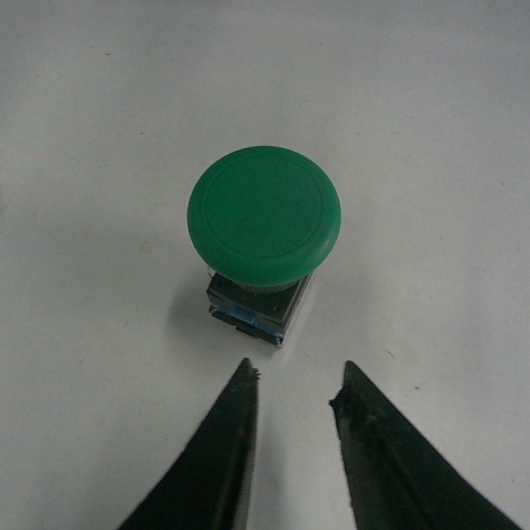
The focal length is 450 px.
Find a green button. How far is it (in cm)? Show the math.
Position in the image: (265, 206)
Edge pixels: (188, 216), (339, 216)
Size in pixels = 339 - 188 = 151 px
Real size: about 3.8 cm
Depth = focal length * real size / size in pixels = 450 * 3.8 / 151 = 11.3 cm
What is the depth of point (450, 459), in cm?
15.5
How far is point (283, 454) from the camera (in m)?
0.156
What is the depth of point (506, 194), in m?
0.193
